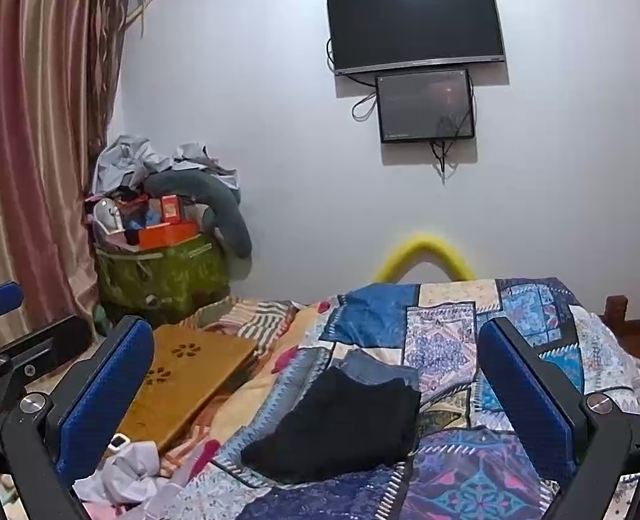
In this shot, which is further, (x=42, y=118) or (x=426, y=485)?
(x=42, y=118)

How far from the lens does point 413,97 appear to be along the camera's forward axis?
56.37 inches

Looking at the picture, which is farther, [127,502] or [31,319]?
[31,319]

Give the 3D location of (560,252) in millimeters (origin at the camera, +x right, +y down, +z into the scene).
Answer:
(1071, -4, 1481)

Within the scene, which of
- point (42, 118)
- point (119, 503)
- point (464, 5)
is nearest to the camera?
point (119, 503)

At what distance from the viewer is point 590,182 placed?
134.5 cm

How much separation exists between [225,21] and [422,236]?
4.748ft

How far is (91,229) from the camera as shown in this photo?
5.736 feet

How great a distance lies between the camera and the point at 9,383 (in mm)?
106

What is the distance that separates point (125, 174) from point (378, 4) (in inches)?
59.73

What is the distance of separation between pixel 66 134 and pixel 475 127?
1977 millimetres

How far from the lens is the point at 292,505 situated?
424 millimetres

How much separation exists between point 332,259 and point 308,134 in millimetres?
595

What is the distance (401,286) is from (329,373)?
0.405 metres

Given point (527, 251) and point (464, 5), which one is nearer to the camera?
point (464, 5)

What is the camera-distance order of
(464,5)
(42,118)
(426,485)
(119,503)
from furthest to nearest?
(42,118)
(464,5)
(119,503)
(426,485)

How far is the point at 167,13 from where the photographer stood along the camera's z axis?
1.734 m

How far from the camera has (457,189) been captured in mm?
1557

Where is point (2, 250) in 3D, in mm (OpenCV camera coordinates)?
(-1340, 8, 1223)

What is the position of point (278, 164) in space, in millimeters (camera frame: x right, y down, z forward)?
(-197, -454, 1786)

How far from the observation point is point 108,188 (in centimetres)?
180.1

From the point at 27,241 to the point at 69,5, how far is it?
1.334 meters

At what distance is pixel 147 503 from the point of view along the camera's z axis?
465mm
